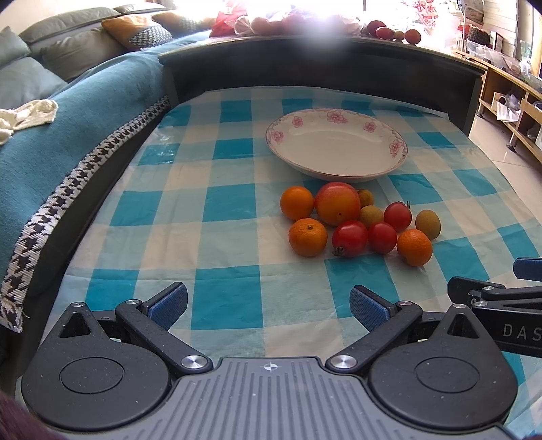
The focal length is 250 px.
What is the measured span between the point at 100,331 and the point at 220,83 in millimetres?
450

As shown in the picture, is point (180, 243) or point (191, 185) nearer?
point (180, 243)

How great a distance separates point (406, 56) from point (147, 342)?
1.695ft

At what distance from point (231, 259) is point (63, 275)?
193mm

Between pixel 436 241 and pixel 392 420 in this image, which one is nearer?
pixel 392 420

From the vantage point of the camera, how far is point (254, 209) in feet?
0.868

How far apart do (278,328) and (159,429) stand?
14.9cm

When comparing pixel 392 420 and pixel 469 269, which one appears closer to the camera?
pixel 392 420

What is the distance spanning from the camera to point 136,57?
0.397 meters

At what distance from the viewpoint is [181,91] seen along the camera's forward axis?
1.344 ft

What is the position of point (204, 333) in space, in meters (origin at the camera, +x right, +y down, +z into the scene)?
(-0.050, 0.079, 0.176)

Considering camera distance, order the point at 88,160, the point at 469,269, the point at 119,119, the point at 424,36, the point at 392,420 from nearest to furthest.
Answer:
1. the point at 392,420
2. the point at 469,269
3. the point at 88,160
4. the point at 119,119
5. the point at 424,36

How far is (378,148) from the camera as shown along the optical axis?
0.320 metres

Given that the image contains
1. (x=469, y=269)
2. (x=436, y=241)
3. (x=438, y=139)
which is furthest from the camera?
(x=438, y=139)

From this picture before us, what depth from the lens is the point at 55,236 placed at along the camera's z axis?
0.190 metres

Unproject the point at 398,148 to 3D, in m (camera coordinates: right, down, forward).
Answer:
(0.166, -0.104, 0.286)

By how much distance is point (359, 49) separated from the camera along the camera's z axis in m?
0.333

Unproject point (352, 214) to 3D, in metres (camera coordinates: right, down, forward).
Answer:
(0.075, -0.013, 0.222)

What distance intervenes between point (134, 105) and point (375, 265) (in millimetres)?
438

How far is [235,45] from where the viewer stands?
335mm

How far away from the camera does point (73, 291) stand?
18.8cm

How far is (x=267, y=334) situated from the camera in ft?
0.573

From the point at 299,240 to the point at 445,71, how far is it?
0.469 meters
